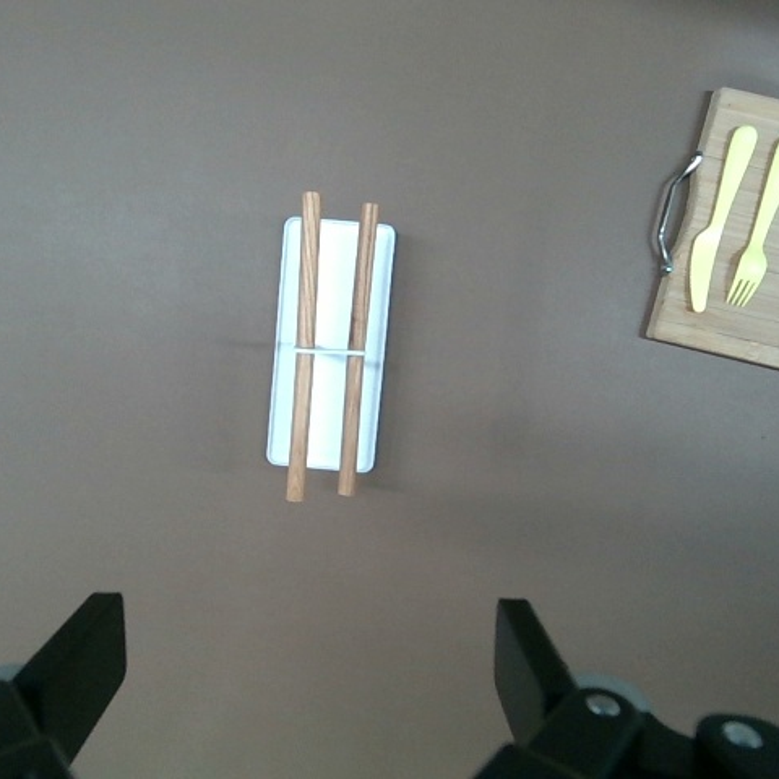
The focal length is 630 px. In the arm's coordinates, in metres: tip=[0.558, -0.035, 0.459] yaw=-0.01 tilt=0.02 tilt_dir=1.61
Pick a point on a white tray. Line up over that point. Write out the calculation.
White tray: at (336, 268)
Spot straight below the gripper: (340, 434)
Error right in the image ≈ 0.000 m
Error up in the image ≈ 0.148 m
Image right, in the arm's axes = (cos(yaw), sin(yaw)) = (cos(-0.01), sin(-0.01)) = (1.000, -0.010)
Image up, in the arm's axes = (-sin(yaw), cos(yaw)) = (0.010, 1.000)
Move = error right × image right + error up × image up = 0.000 × (1.000, -0.010) + 0.148 × (0.010, 1.000) = (0.001, 0.148) m
New position = tip + move = (0.558, -0.035) + (0.001, 0.148) = (0.559, 0.113) m
Length of the move = √(0.001² + 0.148²) = 0.148 m
Lined up before the move (within 0.02 m)? 0.148 ≥ 0.02, so no
